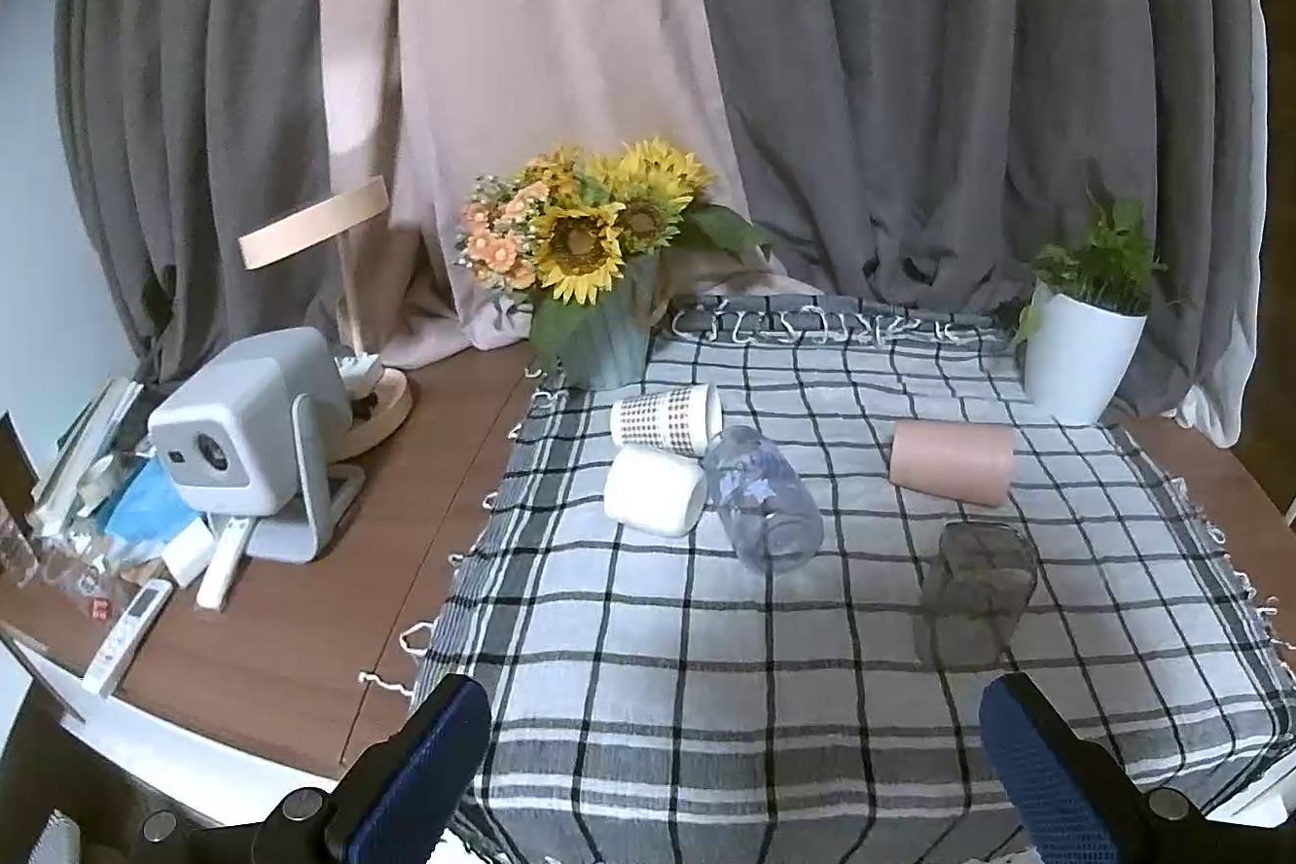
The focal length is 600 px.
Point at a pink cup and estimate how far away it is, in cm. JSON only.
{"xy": [952, 464], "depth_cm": 49.4}
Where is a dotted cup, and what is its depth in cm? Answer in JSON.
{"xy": [666, 418], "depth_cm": 53.5}
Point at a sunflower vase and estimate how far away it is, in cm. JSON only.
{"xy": [596, 336], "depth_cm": 61.9}
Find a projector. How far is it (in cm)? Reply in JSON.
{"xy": [246, 433], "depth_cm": 35.9}
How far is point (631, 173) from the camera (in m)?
0.533
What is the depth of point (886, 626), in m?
0.422
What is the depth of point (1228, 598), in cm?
41.9
